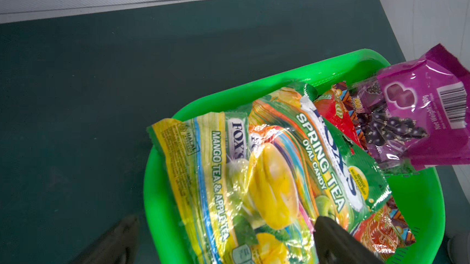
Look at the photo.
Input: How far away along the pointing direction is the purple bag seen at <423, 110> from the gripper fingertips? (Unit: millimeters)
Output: Estimated 135 millimeters.
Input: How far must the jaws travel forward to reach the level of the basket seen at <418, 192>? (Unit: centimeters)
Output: About 14.0 centimeters, forward only.
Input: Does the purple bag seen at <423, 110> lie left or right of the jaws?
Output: Right, I think.
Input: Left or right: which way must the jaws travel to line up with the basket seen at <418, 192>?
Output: Easy: right.
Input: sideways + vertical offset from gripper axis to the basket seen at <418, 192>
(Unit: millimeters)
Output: Move 289 millimeters to the right and 124 millimeters down.
